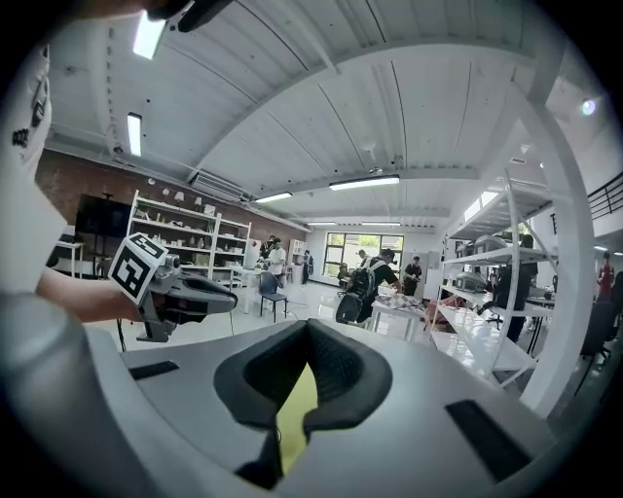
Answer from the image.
Please report the distance between the lens and pixel (x=238, y=116). Answer in feet. -> 4.8 ft
pixel (x=238, y=261) further from lens than pixel (x=388, y=331)
Answer yes or no. -> Yes
From where this photo was taken, how far away is pixel (x=436, y=188), in feet? -> 7.8 ft
